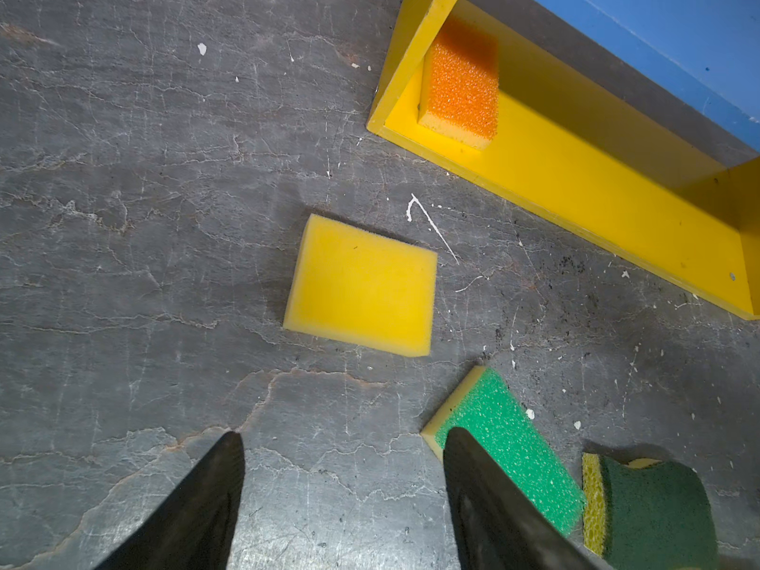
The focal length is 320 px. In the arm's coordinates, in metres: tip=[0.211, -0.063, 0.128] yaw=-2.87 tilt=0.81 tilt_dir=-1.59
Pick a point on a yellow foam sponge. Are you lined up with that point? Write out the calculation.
Yellow foam sponge: pixel (363, 281)
Spot straight below the gripper: (286, 414)
Error right in the image: about 0.043 m
Error up in the image: about 0.078 m
Image right, in the arm's axes = (cos(yaw), sin(yaw)) = (cos(-2.87), sin(-2.87)) = (-0.963, -0.268)
Image up, in the arm's axes = (-sin(yaw), cos(yaw)) = (0.268, -0.963)
Move = error right * image right + error up * image up = 0.043 * (-0.963, -0.268) + 0.078 * (0.268, -0.963) = (-0.021, -0.087) m
New position = tip + move = (0.211, -0.063) + (-0.021, -0.087) = (0.190, -0.150) m
Length of the move = sqrt((-0.021)^2 + (-0.087)^2) = 0.089 m
Lined up (within 0.02 m)? 0.089 >= 0.02, so no
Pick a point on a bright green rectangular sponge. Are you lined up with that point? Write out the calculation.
Bright green rectangular sponge: pixel (480, 406)
Spot straight below the gripper: (286, 414)
Error right in the image: about 0.134 m
Error up in the image: about 0.002 m
Image right, in the arm's axes = (cos(yaw), sin(yaw)) = (cos(-2.87), sin(-2.87)) = (-0.963, -0.268)
Image up, in the arm's axes = (-sin(yaw), cos(yaw)) = (0.268, -0.963)
Move = error right * image right + error up * image up = 0.134 * (-0.963, -0.268) + 0.002 * (0.268, -0.963) = (-0.129, -0.038) m
New position = tip + move = (0.211, -0.063) + (-0.129, -0.038) = (0.082, -0.101) m
Length of the move = sqrt((-0.129)^2 + (-0.038)^2) = 0.134 m
Lined up (within 0.02 m)? 0.134 >= 0.02, so no
